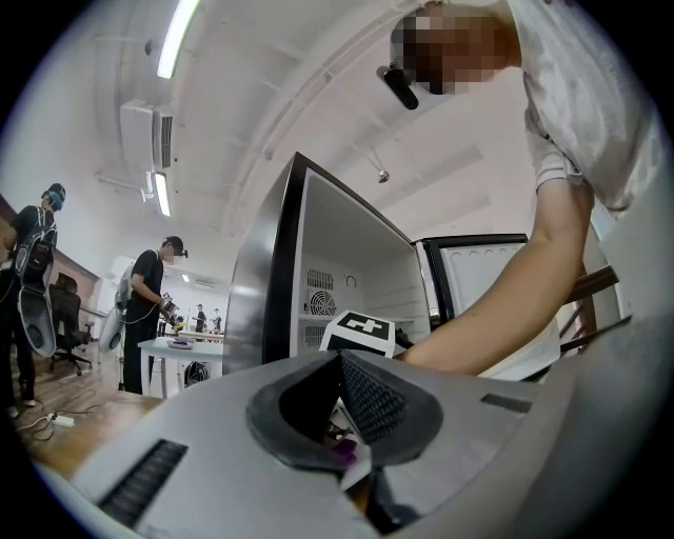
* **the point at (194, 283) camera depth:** 3.480 metres
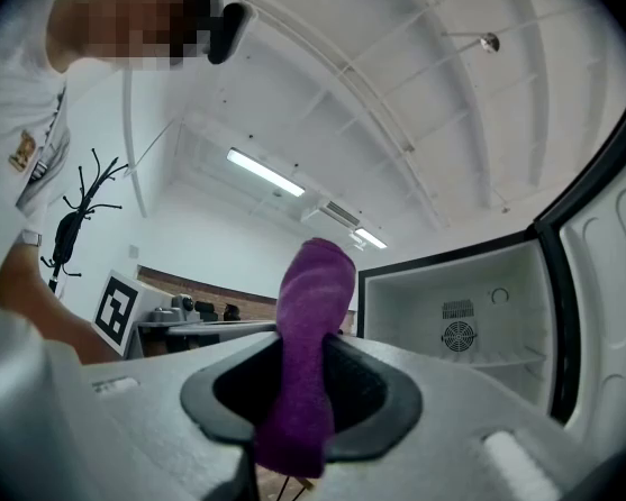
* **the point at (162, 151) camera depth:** 1.709 metres
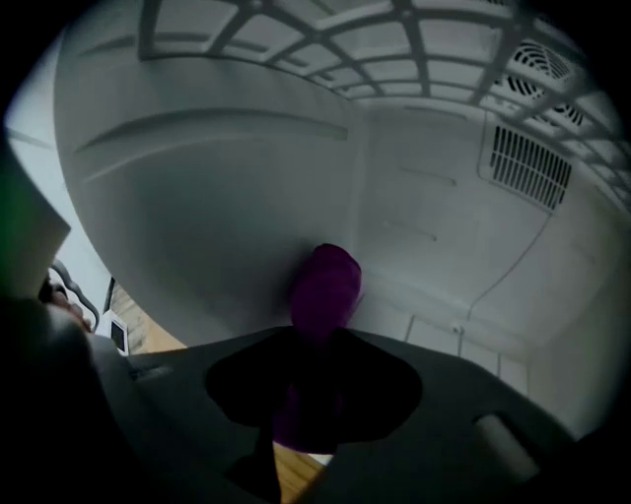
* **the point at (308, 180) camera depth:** 0.106 metres
